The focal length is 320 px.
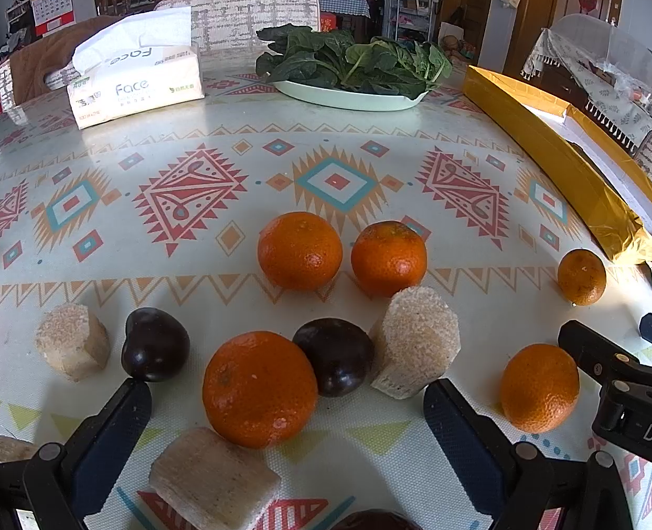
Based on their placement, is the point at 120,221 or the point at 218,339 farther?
the point at 120,221

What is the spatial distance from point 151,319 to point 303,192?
11.6cm

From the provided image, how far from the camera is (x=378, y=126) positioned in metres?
0.255

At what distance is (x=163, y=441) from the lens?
9.1 cm

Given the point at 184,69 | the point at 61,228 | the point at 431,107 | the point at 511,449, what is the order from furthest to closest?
1. the point at 431,107
2. the point at 184,69
3. the point at 61,228
4. the point at 511,449

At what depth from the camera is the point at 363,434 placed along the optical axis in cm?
10.3

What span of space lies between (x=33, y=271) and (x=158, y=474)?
0.150 metres

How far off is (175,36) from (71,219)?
0.217m

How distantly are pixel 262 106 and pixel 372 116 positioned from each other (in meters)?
0.099

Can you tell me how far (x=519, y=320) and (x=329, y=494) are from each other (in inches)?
4.73

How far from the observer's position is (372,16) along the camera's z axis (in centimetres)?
293.6

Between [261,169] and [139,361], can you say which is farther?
[261,169]

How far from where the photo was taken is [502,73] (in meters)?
2.059

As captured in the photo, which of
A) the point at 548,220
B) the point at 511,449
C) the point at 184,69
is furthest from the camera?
the point at 184,69

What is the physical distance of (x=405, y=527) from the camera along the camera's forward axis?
0.208 feet

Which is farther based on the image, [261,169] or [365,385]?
[261,169]

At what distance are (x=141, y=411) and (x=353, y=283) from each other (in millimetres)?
102

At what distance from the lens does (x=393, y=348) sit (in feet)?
0.328

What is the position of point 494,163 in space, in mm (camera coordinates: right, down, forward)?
(147, -88, 242)

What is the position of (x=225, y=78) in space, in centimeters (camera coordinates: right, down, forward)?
(-11.1, -22.3, 32.4)

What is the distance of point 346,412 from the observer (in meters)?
0.107

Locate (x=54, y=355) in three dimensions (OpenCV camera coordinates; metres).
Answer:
(-0.103, 0.033, 0.087)

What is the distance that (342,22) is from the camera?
2.478 metres
